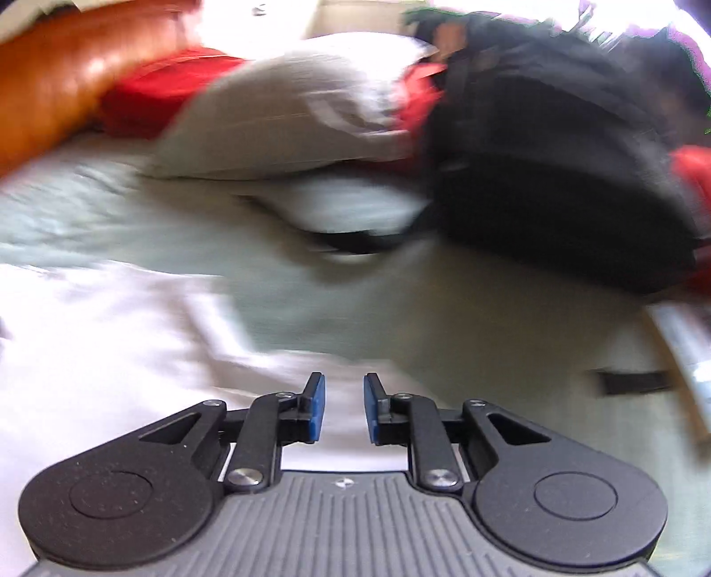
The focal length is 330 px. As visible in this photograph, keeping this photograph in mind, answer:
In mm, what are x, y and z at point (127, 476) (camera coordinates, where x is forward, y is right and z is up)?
(49, -43, -34)

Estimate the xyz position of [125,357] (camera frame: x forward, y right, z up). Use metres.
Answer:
(0.211, -0.168, -0.041)

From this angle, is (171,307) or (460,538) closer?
(460,538)

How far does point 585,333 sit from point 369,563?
30.2cm

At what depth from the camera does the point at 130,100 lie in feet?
2.059

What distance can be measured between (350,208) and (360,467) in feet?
0.978

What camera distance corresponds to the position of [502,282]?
29.3 cm

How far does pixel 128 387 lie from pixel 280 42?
2289 millimetres

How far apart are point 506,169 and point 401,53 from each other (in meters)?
0.618

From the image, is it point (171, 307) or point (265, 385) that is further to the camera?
point (171, 307)

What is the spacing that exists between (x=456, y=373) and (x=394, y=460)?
0.080 m

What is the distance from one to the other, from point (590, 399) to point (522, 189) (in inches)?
6.95

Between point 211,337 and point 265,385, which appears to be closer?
point 265,385

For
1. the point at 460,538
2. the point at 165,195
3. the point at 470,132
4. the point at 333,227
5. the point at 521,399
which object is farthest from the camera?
the point at 165,195

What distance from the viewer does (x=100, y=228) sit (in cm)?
35.6

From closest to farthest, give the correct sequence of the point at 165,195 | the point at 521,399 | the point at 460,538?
the point at 460,538 → the point at 521,399 → the point at 165,195

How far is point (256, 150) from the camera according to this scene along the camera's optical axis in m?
0.411

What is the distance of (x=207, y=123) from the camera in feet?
1.415

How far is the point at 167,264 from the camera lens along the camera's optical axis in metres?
0.301

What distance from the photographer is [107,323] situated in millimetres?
236

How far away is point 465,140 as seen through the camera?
0.229 m

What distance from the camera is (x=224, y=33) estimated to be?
1246 millimetres

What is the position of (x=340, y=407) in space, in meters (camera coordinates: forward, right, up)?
(0.194, -0.002, -0.062)
